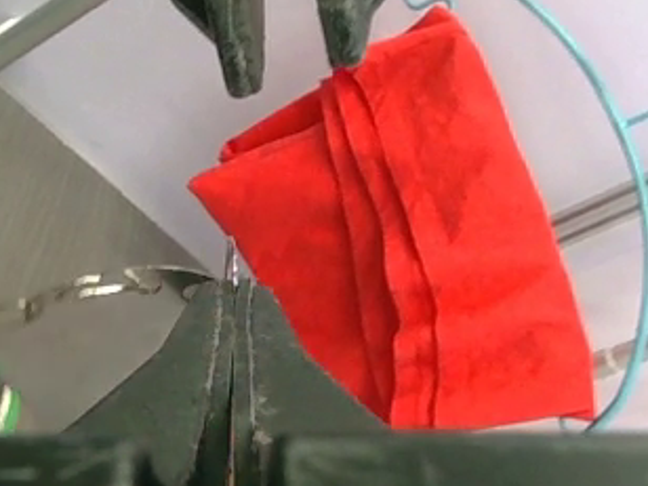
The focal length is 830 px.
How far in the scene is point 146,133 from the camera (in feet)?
2.912

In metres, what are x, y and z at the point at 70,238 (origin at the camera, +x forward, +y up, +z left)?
(0.767, 0.004, 0.241)

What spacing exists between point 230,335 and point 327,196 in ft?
1.916

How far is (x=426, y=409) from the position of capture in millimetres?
638

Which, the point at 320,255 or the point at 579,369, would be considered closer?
the point at 579,369

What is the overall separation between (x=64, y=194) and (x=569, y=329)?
47.3 centimetres

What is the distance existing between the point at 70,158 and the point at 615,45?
55.2 centimetres

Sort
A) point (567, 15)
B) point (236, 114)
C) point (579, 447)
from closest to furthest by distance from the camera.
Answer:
point (579, 447) < point (567, 15) < point (236, 114)

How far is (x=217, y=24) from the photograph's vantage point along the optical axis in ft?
0.474

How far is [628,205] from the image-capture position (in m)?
0.946

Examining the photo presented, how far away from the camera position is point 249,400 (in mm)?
91

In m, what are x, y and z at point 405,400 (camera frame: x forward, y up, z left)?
(0.643, -0.119, -0.060)

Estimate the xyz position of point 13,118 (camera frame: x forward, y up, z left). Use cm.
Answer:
(76.8, 12.0, 29.9)

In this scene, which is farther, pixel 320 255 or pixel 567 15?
pixel 567 15

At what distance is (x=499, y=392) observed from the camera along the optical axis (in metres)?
0.621

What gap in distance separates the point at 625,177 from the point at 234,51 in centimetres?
88.3

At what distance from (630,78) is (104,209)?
0.549m

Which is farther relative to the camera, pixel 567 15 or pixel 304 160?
pixel 567 15

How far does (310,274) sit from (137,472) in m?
0.679

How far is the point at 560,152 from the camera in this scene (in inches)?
36.38

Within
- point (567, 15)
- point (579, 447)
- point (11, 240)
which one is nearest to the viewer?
point (579, 447)

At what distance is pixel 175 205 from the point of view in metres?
0.920

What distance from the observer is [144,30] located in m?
0.801
